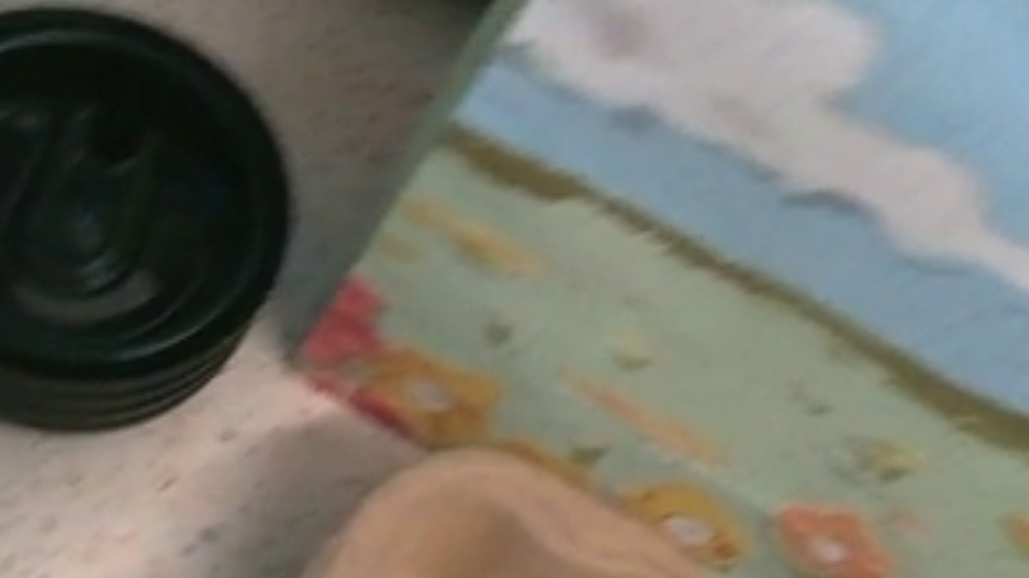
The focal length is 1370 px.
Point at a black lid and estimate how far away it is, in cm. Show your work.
Position in the image: (78, 201)
Endpoints: (77, 12), (77, 429)
Span in pixels = 429 - 12 = 417 px
Physical span ≈ 9.4 cm
Depth = focal length · physical span / span in pixels = 1370 · 9.4 / 417 = 30.9 cm
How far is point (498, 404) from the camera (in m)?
0.322
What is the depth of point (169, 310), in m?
0.306
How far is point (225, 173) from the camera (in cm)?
31.5
